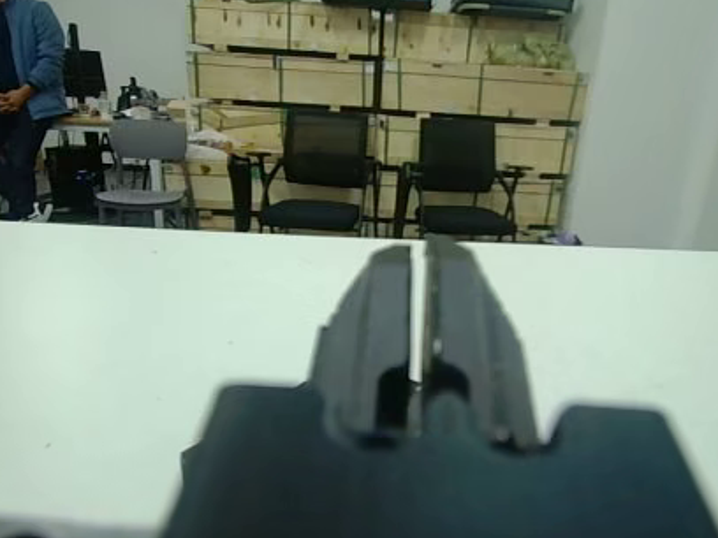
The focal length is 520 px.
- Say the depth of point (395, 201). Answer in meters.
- ~2.228 meters.
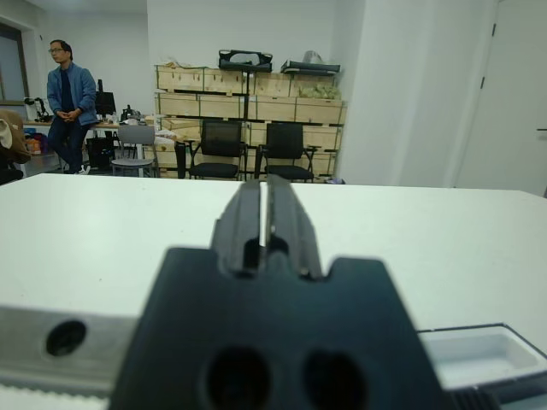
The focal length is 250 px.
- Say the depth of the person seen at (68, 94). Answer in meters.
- ~2.244 meters.
